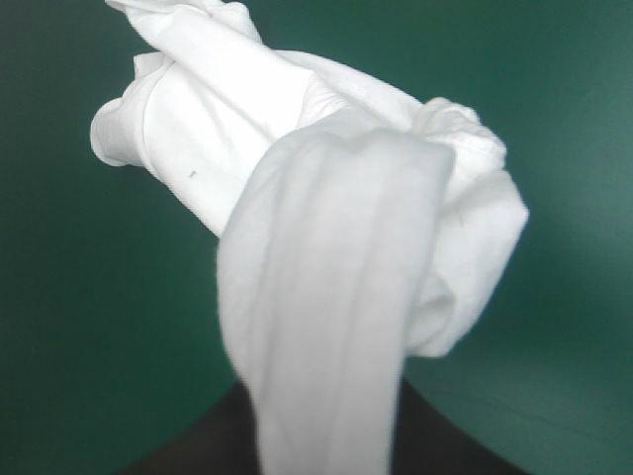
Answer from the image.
[request] I want to know how far the spot at (485, 109) is from the camera. Give it in cm. Reply in plain English.
[reply] From where the picture was taken, the spot at (485, 109) is about 24.8cm away.
[request] Distance from camera to the spot at (555, 261): does it exceed 50cm? Reply YES or NO.
[reply] NO
[request] Please tell me the depth of the spot at (90, 100) as seen from the camera. Give it in cm. Reply in plain English.
[reply] The depth of the spot at (90, 100) is 40.8cm.
[request] What's the depth to the spot at (126, 347)? Give it in cm. Reply in plain English.
[reply] Relative to the camera, the spot at (126, 347) sits at a depth of 36.3cm.
[request] Give me the direct distance from the spot at (53, 58) to the spot at (23, 94). Give it in cm. Reply in plain English.
[reply] The Euclidean distance from the spot at (53, 58) to the spot at (23, 94) measures 5.2cm.
